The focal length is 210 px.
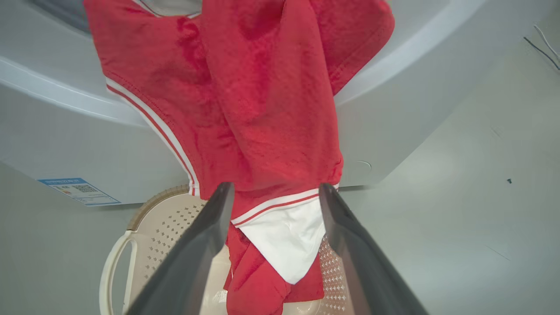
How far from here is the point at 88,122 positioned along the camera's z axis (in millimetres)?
222

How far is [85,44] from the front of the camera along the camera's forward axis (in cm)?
18.5

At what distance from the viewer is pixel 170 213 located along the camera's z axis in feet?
1.023

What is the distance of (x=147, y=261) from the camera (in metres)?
0.283

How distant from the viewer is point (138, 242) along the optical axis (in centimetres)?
27.5

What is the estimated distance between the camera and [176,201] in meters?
0.303

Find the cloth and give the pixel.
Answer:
(262, 109)

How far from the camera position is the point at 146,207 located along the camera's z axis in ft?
0.903
